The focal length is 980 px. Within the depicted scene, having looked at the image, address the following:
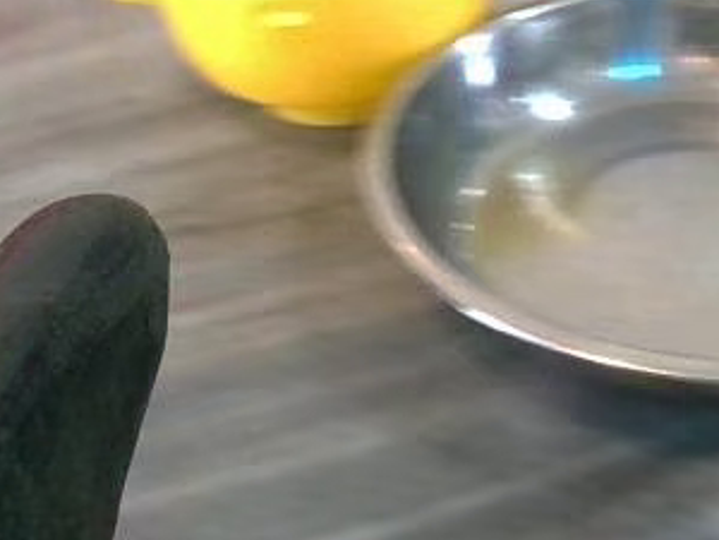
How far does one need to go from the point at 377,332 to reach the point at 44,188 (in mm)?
128

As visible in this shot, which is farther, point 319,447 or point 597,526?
point 319,447

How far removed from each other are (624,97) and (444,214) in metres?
0.07

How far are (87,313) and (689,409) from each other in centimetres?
14.5

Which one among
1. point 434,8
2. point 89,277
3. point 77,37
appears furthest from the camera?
point 77,37

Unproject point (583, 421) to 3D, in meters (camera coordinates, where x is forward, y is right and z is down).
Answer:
(0.196, 0.045, 0.030)

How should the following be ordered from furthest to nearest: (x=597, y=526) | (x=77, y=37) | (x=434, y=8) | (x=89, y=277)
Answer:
(x=77, y=37) > (x=434, y=8) > (x=597, y=526) > (x=89, y=277)

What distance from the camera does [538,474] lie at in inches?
7.47

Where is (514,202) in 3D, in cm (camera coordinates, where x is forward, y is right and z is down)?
(24.4, 3.9, -1.7)

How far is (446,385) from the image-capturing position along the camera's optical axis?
0.21 m

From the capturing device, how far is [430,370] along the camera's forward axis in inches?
8.39

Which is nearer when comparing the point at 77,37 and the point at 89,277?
the point at 89,277

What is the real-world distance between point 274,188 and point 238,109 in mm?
51

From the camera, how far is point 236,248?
0.841ft

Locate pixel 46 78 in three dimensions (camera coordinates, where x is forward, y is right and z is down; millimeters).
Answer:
(354, -113, -70)

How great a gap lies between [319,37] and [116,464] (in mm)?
184

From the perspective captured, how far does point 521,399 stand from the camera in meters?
0.20

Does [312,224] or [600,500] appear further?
[312,224]

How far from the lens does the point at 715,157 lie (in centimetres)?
24.6

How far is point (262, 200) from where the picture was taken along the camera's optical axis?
0.27 meters

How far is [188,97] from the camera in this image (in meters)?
0.33

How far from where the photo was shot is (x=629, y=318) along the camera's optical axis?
0.21 metres

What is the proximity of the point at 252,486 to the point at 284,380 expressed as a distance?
0.03 metres
